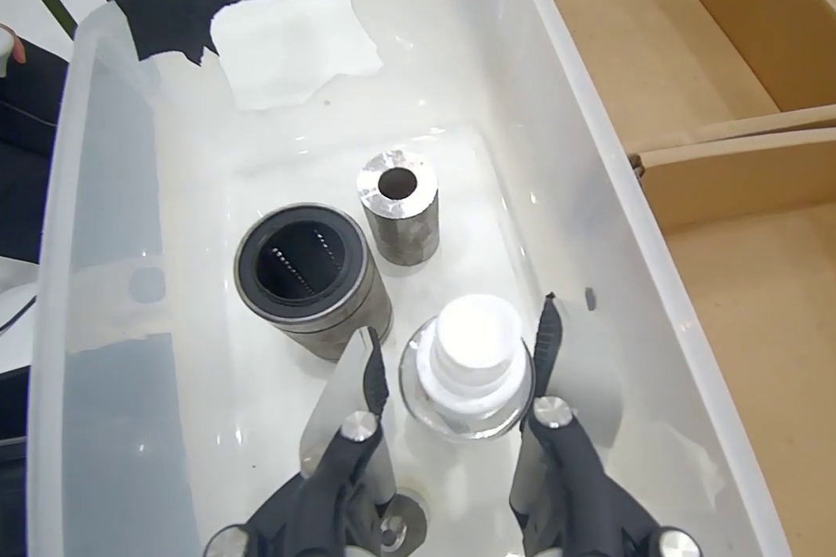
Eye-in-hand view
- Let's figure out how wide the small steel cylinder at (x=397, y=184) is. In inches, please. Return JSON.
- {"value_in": 1.3}
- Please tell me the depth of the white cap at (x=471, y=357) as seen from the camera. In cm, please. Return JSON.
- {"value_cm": 9.0}
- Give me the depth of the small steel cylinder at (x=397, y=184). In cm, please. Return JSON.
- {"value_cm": 18.2}
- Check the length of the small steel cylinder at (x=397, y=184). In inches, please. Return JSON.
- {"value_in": 2.3}
